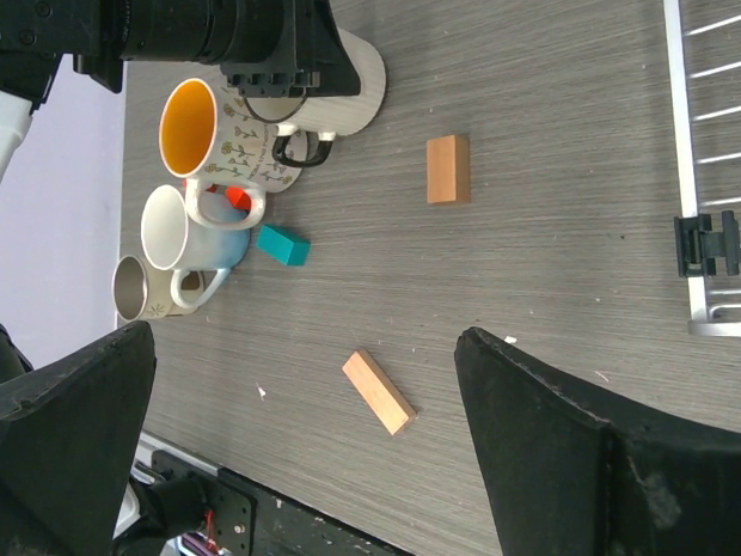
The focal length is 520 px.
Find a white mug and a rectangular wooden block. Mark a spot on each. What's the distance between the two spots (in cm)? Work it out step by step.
White mug: at (188, 245), depth ≈ 51.4 cm
Rectangular wooden block: at (396, 413), depth ≈ 43.0 cm
Difference across the image ≈ 24.1 cm
Depth difference = 51.4 − 43.0 = 8.4 cm
Distance = √(difference across the image² + depth difference²) = √(24.1² + 8.4²) = 25.5 cm
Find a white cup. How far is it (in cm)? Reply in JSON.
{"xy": [336, 116], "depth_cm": 43.7}
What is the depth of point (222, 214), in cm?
50.8
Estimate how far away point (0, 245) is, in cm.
72.5
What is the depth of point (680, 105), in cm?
25.9
